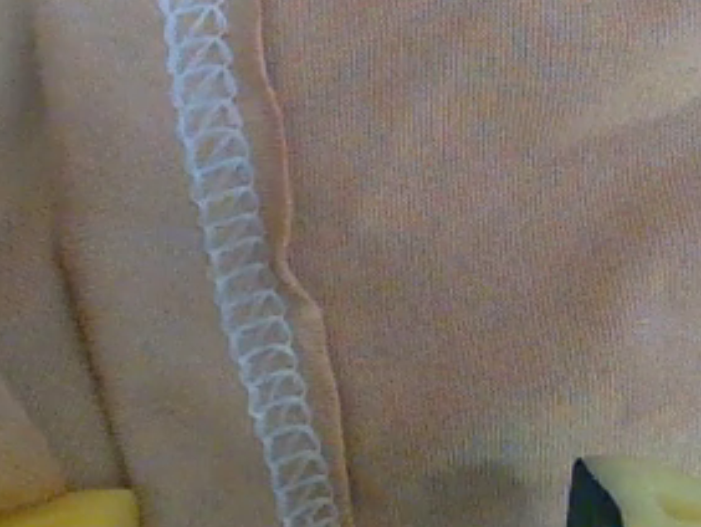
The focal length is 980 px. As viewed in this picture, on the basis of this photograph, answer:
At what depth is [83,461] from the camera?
10.0 cm

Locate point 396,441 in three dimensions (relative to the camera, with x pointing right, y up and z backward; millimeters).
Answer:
(5, -19, -107)

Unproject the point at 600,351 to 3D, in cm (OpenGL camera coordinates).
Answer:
(2.7, -0.9, -10.8)

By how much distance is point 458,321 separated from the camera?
0.348 ft

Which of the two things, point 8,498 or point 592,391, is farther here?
point 592,391

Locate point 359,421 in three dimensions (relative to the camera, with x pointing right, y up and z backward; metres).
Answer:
(0.001, -0.016, -0.106)

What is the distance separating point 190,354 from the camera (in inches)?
3.93

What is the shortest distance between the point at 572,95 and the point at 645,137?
10 millimetres

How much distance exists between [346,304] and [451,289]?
0.037 feet

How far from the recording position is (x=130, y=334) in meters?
0.100

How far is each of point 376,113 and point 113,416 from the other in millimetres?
41

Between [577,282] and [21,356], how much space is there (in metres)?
0.059

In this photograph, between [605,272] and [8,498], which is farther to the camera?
[605,272]

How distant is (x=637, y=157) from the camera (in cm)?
10.9

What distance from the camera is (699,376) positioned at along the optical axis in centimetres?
11.2

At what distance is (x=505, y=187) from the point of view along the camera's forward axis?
0.350 ft

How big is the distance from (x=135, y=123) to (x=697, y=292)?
2.53 inches

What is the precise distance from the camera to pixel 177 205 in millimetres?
98

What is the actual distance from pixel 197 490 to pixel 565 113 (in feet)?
0.182

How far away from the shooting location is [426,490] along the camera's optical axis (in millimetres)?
108
